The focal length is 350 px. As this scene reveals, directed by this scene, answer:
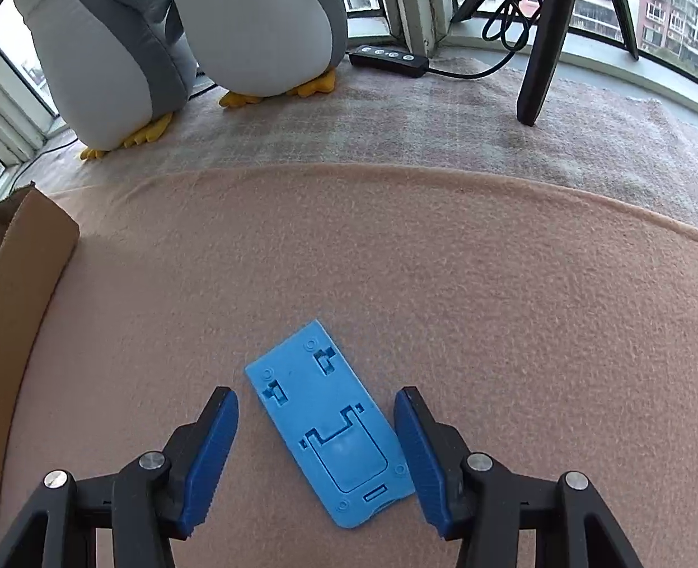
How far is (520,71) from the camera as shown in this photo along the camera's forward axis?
216 mm

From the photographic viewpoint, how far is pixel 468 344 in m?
0.13

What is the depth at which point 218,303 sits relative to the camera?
16.2 cm

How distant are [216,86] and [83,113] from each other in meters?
0.14

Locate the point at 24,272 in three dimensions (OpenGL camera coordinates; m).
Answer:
(-0.236, 0.014, -0.169)

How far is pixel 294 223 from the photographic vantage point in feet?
0.58

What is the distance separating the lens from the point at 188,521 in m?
0.06

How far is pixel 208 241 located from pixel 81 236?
0.501ft

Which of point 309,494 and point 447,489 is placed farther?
point 309,494

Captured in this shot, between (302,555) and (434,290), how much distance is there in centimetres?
12.0

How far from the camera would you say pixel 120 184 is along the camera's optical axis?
0.25 m

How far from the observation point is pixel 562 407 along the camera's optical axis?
109 mm

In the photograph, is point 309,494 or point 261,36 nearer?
point 309,494

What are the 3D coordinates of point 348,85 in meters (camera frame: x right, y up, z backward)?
(0.003, 0.156, -0.240)

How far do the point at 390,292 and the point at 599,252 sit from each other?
107 millimetres

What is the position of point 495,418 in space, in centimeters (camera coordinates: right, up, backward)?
(5.5, -4.9, -11.3)

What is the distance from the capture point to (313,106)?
0.23 metres

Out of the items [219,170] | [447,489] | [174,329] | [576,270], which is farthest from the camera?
[219,170]

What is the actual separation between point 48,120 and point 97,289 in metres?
0.58

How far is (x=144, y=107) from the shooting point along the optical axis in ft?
0.82

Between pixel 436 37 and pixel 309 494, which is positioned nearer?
pixel 309 494

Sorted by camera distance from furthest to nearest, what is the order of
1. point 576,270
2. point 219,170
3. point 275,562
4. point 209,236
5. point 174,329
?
point 219,170 → point 209,236 → point 174,329 → point 576,270 → point 275,562

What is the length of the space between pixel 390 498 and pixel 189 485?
70 millimetres
